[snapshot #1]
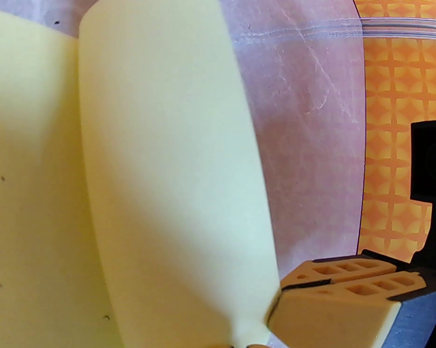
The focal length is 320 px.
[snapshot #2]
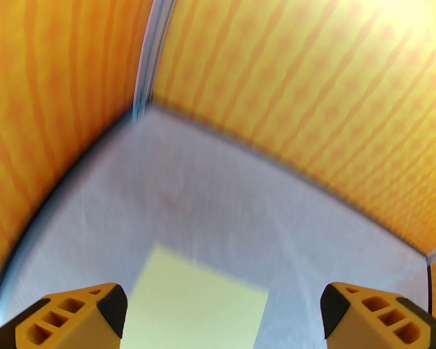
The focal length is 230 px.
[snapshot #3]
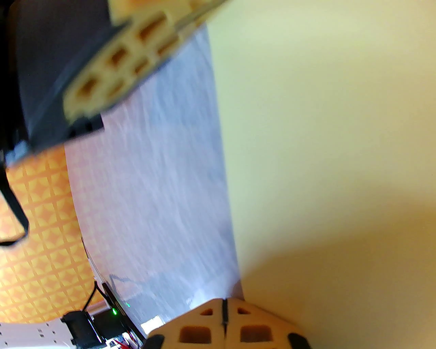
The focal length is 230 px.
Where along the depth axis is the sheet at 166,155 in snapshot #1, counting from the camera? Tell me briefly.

Depth: 0.074 m.

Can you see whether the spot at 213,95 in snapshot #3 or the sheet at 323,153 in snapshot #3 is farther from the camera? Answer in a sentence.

That would be the spot at 213,95 in snapshot #3.

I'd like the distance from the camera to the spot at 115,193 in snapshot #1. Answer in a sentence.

It's roughly 0.074 m from the lens.

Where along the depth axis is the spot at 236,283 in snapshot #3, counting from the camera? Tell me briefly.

0.084 m or so.

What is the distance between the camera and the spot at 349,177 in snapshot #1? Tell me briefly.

Approximately 0.408 m.

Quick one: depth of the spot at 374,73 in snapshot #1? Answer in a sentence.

That's 0.608 m.

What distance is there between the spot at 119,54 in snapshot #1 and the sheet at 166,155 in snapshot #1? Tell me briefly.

Approximately 0.027 m.

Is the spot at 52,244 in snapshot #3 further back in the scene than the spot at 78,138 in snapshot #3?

yep

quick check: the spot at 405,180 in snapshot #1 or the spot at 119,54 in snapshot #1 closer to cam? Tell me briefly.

Looks like the spot at 119,54 in snapshot #1.

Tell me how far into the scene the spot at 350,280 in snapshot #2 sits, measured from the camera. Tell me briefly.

Roughly 0.397 m.

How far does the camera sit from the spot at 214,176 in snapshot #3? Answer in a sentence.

That's 0.078 m.

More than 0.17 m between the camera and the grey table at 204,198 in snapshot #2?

yep

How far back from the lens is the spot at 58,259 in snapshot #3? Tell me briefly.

Somewhere near 0.522 m.

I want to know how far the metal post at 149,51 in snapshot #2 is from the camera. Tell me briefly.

Somewhere near 0.384 m.

